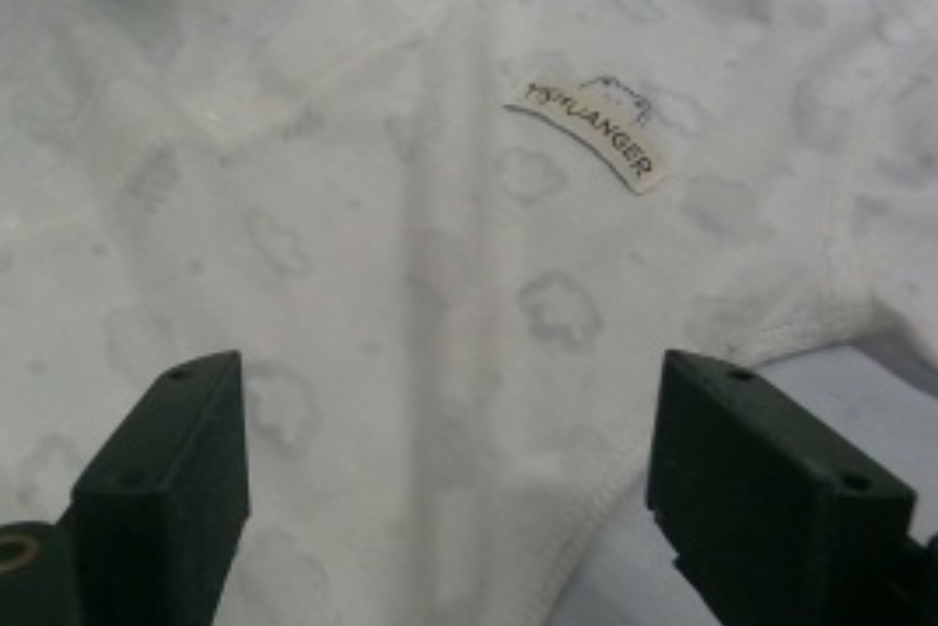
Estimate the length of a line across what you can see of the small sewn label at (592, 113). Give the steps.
Physical size ~ 3.6 cm
Edge pixels: (539, 78), (664, 161)
Size in pixels = sqrt((664 - 539)**2 + (161 - 78)**2) = 150 px
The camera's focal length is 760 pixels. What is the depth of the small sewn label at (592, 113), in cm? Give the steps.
Depth = focal length * physical size / size in pixels = 760 * 3.6 / 150 = 18.2 cm
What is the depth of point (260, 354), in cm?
14.7
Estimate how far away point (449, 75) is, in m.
0.183
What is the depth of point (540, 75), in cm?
18.2
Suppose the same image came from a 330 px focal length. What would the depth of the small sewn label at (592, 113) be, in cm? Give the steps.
Depth = focal length * physical size / size in pixels = 330 * 3.6 / 150 = 7.9 cm
